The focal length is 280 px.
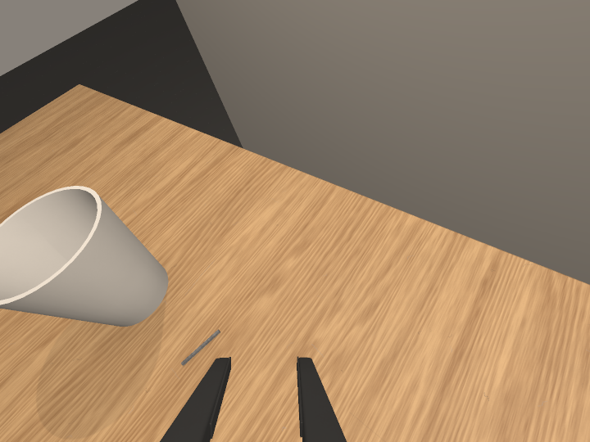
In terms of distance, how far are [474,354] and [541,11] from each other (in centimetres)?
40.8

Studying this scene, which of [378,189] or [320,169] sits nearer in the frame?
[378,189]

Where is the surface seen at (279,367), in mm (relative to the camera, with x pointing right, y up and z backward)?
(-11, -107, -201)

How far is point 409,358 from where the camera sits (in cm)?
18.8

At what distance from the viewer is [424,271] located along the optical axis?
8.64 inches

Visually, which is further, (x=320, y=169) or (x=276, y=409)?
(x=320, y=169)

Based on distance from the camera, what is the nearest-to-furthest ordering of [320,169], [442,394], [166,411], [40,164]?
[442,394] → [166,411] → [40,164] → [320,169]

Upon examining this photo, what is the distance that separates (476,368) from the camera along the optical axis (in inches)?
6.99

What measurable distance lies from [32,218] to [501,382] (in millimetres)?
345

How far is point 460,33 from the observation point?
39.3 cm

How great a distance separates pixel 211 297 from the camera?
0.802ft

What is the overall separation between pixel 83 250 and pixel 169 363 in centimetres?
11.2

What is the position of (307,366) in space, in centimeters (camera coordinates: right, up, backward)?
(0.6, -6.9, -13.1)

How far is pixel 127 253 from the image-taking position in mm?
205

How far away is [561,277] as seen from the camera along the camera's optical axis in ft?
0.647

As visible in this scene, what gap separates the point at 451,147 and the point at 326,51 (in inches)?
12.08

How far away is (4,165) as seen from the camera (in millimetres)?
458
